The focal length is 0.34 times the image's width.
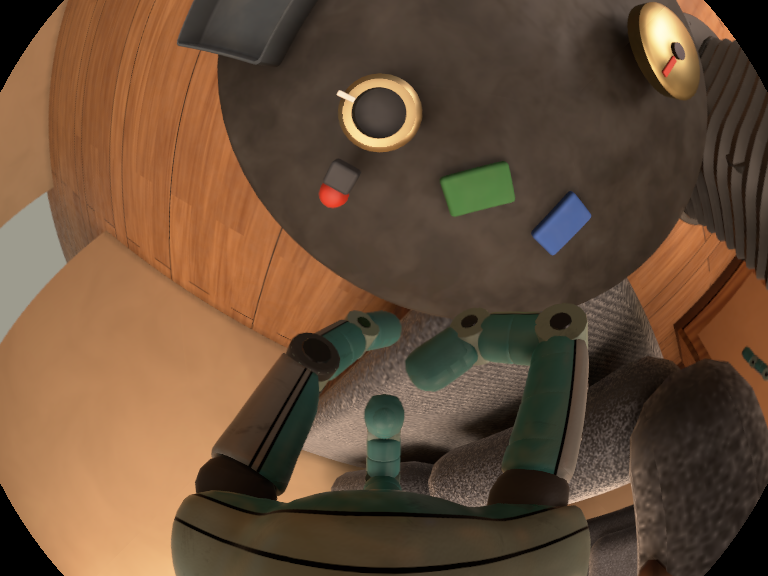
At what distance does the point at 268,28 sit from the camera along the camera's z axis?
125 millimetres

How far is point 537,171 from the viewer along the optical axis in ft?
0.611

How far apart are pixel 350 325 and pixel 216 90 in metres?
0.856

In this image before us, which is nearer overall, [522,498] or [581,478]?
[522,498]

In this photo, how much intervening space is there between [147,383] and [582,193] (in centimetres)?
134.9

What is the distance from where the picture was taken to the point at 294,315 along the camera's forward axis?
1.040 metres

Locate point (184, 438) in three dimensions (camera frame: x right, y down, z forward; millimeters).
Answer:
(-765, 577, 667)

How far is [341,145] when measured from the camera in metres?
0.199

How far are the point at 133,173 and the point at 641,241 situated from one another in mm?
1518

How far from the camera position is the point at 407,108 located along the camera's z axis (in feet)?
0.448

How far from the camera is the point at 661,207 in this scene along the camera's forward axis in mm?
165

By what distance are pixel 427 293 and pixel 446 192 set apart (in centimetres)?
12.2

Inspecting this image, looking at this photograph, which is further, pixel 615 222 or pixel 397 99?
pixel 615 222

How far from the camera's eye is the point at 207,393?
0.842 m

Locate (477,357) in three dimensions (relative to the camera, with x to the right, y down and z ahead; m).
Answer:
(0.034, 0.025, 0.088)

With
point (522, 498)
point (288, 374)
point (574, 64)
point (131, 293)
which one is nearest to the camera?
point (522, 498)

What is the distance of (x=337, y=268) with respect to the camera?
0.930 ft

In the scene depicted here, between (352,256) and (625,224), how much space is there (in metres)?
0.312

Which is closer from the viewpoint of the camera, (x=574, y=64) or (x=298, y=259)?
(x=574, y=64)

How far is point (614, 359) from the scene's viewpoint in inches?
13.33

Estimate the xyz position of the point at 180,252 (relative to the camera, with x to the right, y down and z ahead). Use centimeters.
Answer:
(-90.8, -15.8, 90.3)

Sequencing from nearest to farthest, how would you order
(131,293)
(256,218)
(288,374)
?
1. (288,374)
2. (256,218)
3. (131,293)

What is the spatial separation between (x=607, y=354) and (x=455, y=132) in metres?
0.446
